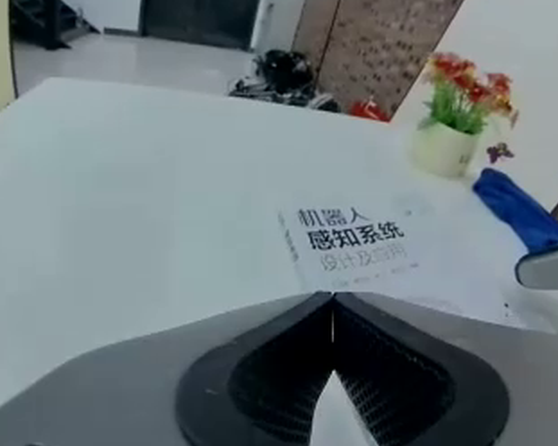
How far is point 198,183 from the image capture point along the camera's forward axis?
26.4 cm

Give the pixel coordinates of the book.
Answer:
[350,237]

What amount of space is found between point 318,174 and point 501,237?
0.26 meters

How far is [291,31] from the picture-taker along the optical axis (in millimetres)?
3392

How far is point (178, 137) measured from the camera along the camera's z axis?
31.4 centimetres

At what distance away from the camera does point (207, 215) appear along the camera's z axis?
239 mm

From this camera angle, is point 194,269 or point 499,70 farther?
point 499,70

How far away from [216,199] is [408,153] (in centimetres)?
32.9

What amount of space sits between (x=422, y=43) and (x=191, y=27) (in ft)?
13.90

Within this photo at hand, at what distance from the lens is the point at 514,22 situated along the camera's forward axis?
2.060 ft

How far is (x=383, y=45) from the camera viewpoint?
1.68 metres

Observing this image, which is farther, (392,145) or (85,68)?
(85,68)

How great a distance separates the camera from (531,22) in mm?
561

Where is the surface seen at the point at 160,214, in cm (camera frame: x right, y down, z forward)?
(-10.0, -0.5, 22.9)

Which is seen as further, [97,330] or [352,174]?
[352,174]

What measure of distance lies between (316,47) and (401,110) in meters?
2.20

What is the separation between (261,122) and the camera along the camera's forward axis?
378mm

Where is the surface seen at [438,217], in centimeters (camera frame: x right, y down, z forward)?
(19.2, 0.0, 29.5)
